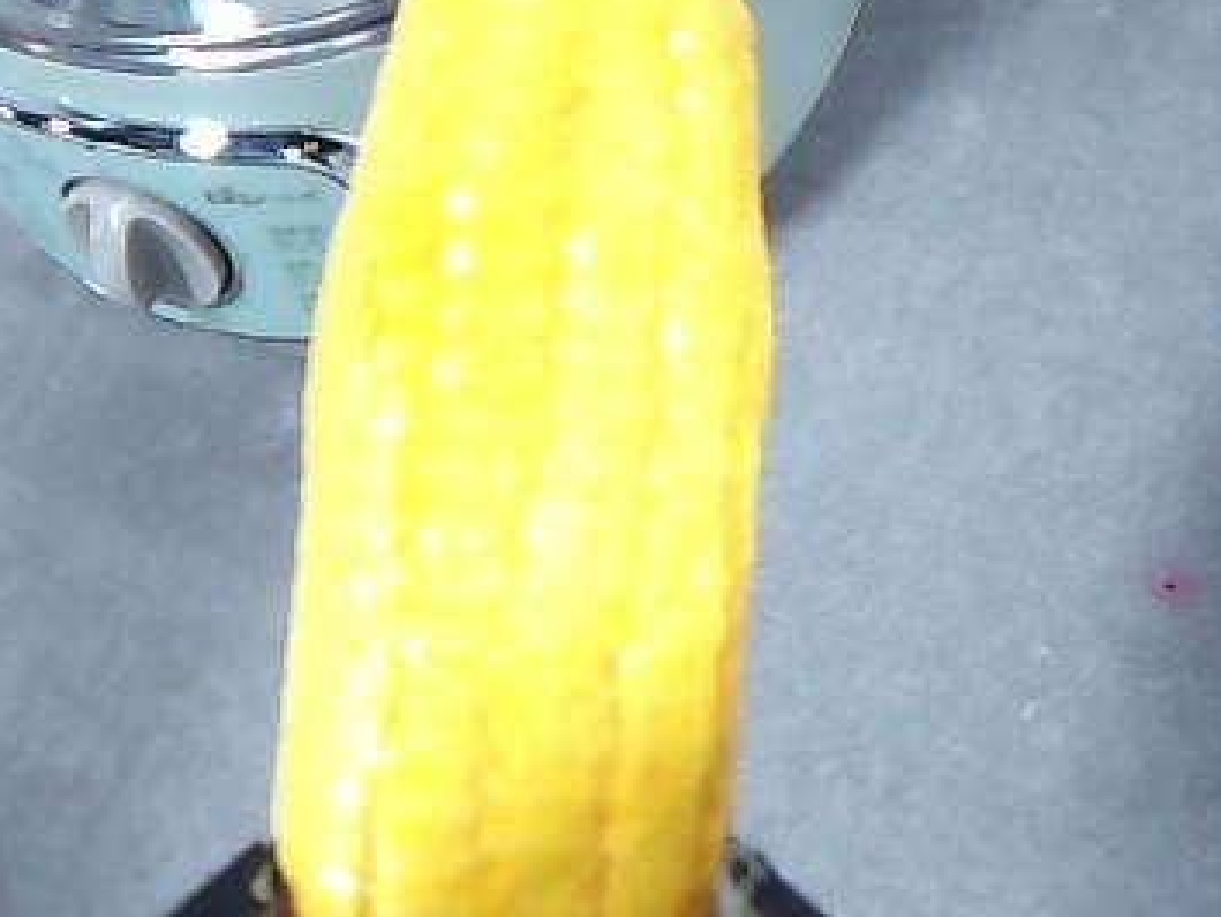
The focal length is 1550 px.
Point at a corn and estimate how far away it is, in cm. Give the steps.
Position in the image: (544, 306)
Edge pixels: (292, 615), (737, 647)
Apparent size = √((737 − 292)² + (647 − 615)²) = 446 px
Actual size ≈ 3.3 cm
Distance from the camera = focal length × actual size / apparent size = 1550 × 3.3 / 446 = 11.5 cm
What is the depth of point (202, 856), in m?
0.386
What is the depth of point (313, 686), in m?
0.116
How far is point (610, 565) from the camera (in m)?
0.111
